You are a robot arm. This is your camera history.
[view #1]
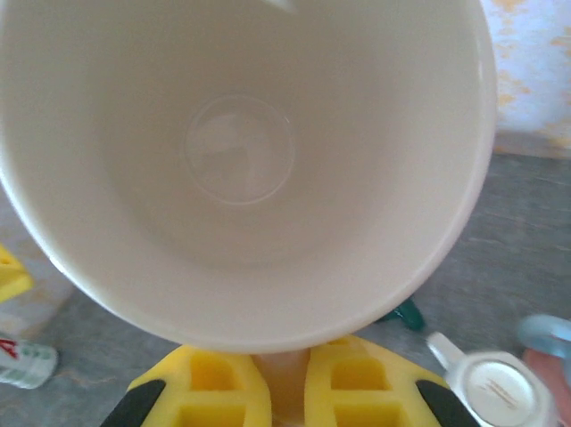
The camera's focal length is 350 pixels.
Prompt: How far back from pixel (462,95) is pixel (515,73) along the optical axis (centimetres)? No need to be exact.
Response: about 35 cm

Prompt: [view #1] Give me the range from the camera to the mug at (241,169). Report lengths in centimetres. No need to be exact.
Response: about 12 cm

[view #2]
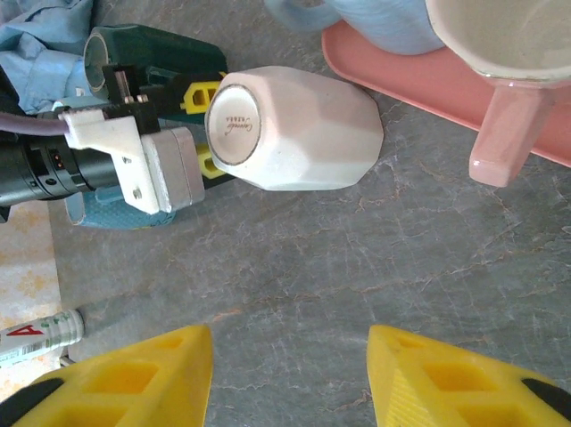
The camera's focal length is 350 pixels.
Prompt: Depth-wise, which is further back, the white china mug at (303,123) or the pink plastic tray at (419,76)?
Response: the pink plastic tray

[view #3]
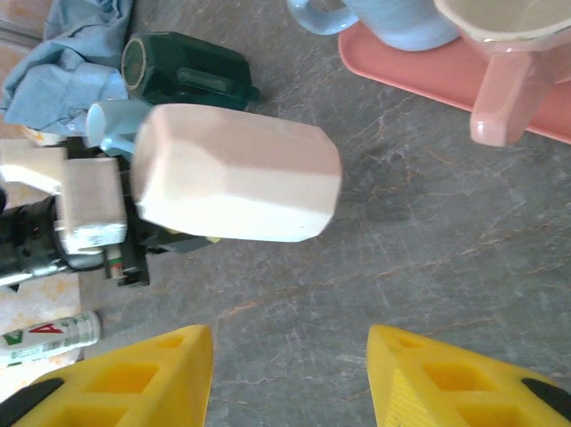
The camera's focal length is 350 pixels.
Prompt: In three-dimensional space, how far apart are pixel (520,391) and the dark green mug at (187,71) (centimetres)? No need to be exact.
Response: about 33 cm

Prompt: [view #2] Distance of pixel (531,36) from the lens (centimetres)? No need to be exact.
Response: about 19 cm

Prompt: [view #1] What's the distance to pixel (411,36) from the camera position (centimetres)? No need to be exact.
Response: about 7 cm

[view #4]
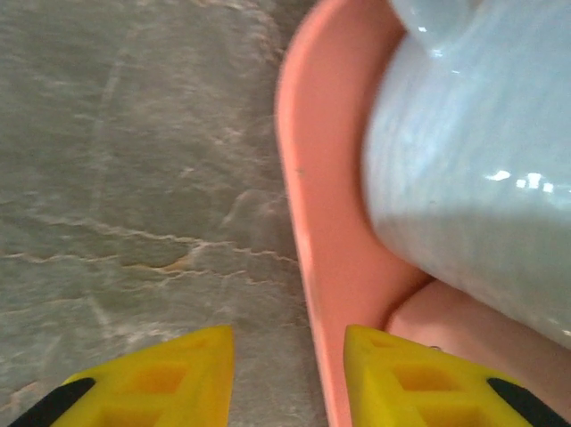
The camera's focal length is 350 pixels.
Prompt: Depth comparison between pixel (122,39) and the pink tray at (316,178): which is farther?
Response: the pink tray at (316,178)

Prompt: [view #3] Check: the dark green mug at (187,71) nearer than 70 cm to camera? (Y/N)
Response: Y

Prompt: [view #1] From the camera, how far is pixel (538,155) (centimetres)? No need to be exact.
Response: about 47 cm

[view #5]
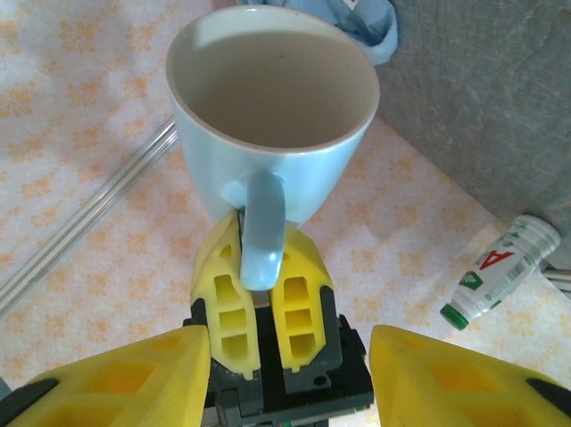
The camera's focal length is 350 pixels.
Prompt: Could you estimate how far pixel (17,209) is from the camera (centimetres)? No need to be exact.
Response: about 60 cm

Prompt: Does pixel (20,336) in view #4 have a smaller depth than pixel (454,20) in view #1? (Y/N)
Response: N

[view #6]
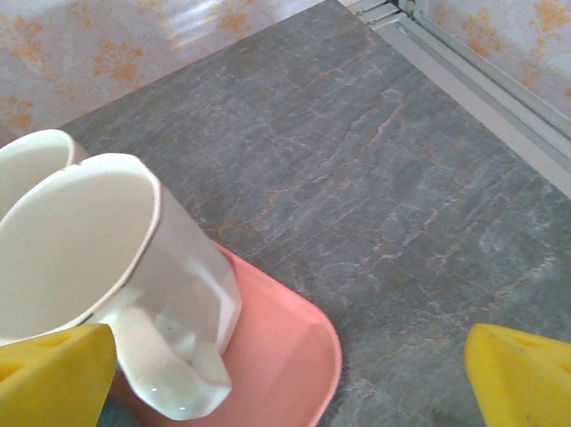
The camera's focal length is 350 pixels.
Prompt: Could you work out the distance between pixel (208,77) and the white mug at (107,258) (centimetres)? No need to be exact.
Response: about 27 cm

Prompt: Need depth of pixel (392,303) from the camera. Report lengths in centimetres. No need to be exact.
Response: about 20 cm

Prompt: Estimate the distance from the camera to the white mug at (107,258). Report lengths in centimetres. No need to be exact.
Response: about 19 cm

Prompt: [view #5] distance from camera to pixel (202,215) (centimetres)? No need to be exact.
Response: about 73 cm

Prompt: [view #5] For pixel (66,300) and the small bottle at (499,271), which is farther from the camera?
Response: pixel (66,300)

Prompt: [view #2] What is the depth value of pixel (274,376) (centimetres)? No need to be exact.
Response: about 36 cm

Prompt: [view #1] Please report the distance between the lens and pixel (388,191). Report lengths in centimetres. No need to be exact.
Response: about 8 cm

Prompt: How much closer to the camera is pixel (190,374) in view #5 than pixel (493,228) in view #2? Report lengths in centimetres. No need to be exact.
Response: 14 cm

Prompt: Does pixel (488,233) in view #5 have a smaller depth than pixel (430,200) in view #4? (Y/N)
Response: N

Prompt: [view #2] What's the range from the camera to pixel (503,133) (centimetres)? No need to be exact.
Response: about 12 cm

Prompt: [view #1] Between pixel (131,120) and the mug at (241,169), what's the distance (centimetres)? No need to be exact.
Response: about 4 cm

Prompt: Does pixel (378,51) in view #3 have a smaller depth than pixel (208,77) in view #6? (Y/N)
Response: Y

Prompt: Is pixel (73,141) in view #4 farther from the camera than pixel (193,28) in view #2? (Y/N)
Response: N

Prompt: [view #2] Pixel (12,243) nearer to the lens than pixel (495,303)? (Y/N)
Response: N

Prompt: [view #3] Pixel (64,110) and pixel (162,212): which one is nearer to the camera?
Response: pixel (162,212)

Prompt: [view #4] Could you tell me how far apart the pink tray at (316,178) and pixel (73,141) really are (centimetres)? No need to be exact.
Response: about 6 cm

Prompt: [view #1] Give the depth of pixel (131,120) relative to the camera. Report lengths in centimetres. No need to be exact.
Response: about 9 cm

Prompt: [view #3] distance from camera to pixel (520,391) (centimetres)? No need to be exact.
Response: about 6 cm

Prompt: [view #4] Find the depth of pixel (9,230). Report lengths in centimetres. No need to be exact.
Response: about 8 cm

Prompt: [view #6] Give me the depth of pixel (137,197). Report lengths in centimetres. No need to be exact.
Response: about 16 cm

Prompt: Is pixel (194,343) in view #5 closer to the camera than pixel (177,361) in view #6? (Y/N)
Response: Y

